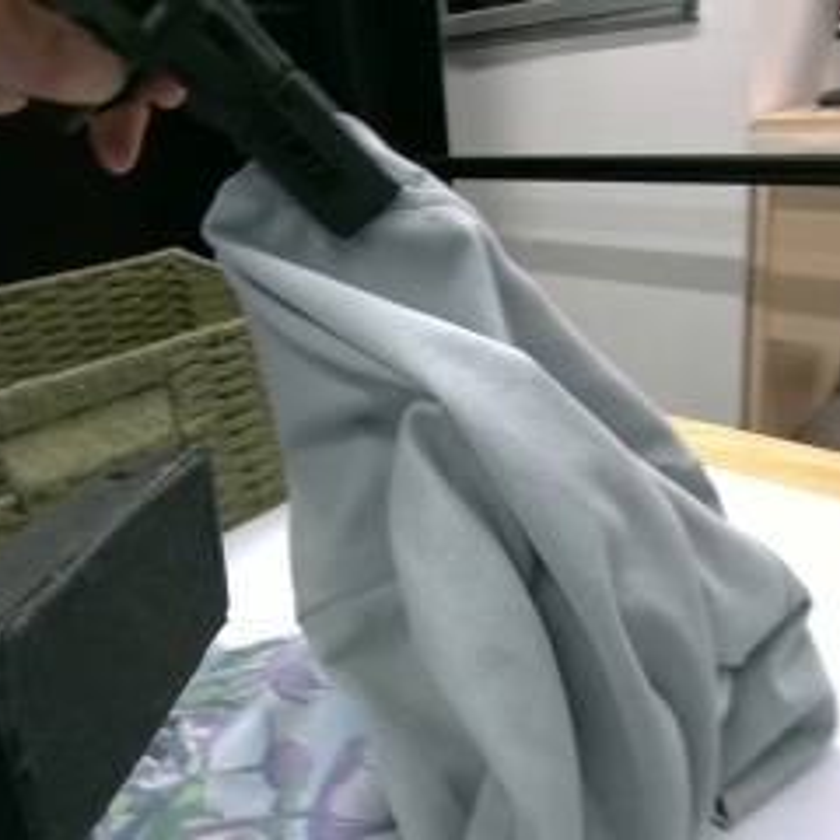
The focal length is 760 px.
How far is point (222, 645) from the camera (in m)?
0.348
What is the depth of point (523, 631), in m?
0.187
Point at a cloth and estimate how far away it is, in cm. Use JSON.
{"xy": [558, 628], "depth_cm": 19.7}
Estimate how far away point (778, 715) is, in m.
0.258
